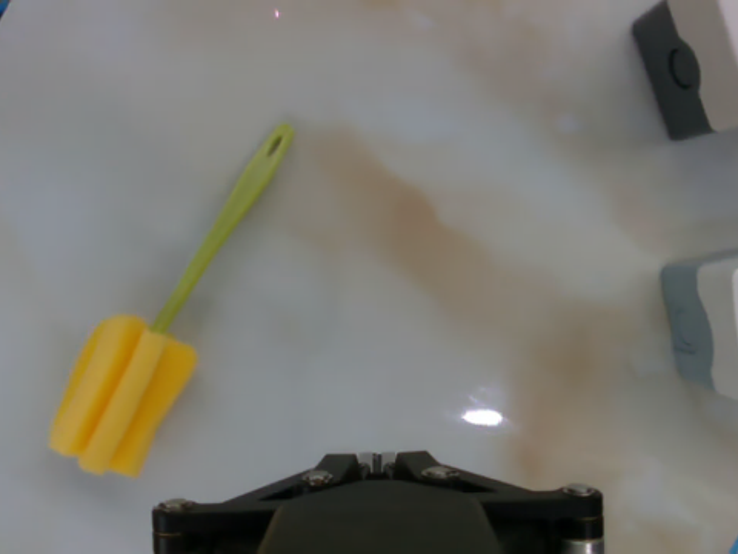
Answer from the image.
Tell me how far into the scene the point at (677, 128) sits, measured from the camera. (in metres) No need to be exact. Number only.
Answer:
0.39
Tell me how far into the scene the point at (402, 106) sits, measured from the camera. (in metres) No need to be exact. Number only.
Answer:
0.39
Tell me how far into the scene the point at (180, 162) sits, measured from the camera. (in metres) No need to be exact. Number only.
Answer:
0.38
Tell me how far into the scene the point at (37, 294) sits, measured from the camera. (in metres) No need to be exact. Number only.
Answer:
0.38
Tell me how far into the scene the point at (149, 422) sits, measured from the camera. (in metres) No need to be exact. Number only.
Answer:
0.35
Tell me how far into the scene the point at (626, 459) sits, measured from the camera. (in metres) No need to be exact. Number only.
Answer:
0.41
